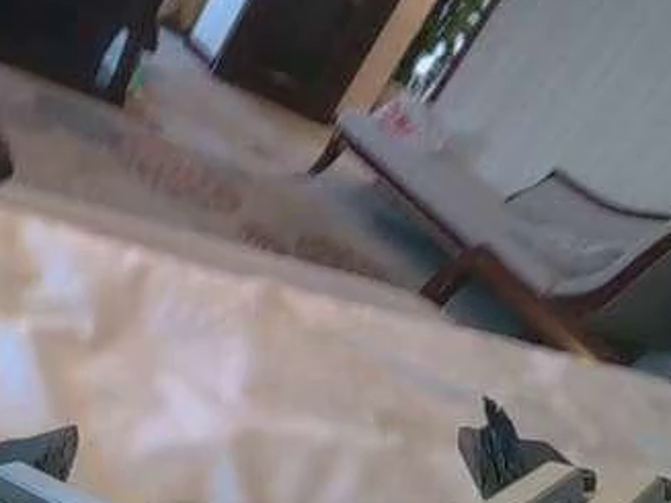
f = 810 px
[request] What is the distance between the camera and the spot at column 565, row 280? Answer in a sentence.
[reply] In camera coordinates, the spot at column 565, row 280 has a depth of 9.8 feet.
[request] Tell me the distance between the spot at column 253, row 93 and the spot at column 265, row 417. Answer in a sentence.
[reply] The segment joining the spot at column 253, row 93 and the spot at column 265, row 417 has a length of 14.8 feet.
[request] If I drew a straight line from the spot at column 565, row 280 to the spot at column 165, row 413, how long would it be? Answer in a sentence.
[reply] The spot at column 565, row 280 and the spot at column 165, row 413 are 8.6 feet apart.
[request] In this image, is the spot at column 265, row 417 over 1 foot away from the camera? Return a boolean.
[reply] true
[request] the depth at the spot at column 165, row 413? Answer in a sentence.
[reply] Judging by eye, the spot at column 165, row 413 is 1.7 feet from the camera.
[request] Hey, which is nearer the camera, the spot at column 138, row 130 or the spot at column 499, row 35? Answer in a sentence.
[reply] Measured from the camera, the closer of the spot at column 138, row 130 and the spot at column 499, row 35 is the spot at column 138, row 130.
